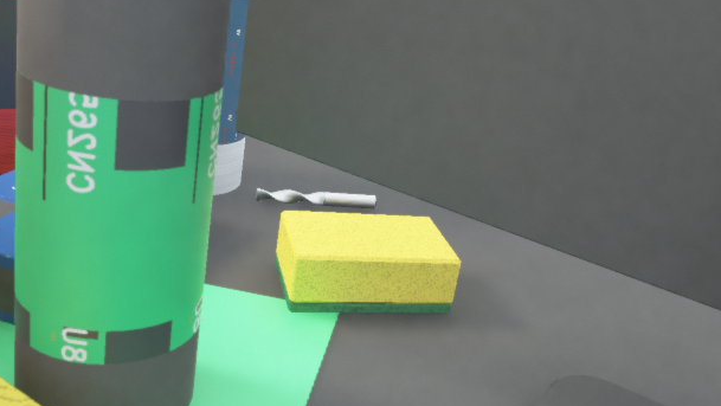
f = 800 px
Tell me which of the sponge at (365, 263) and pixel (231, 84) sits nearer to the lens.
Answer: sponge at (365, 263)
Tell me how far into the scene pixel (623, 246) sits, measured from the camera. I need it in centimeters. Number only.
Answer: 31.6
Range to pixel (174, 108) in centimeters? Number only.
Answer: 30.0
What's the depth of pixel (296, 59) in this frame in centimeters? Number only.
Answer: 38.2
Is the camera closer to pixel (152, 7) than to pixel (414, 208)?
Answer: Yep
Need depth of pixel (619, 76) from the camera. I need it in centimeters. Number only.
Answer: 30.0
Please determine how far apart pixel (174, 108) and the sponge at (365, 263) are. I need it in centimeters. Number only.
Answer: 19.1
